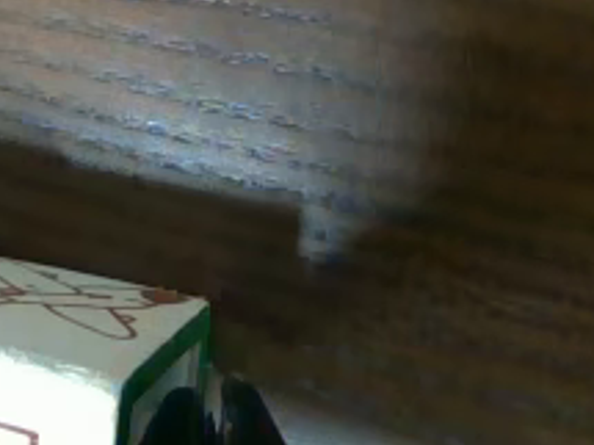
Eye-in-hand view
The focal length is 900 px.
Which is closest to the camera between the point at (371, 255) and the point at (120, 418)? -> The point at (120, 418).
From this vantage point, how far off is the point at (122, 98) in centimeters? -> Approx. 10.5 cm.
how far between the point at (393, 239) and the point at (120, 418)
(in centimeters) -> Approx. 3.8 cm.
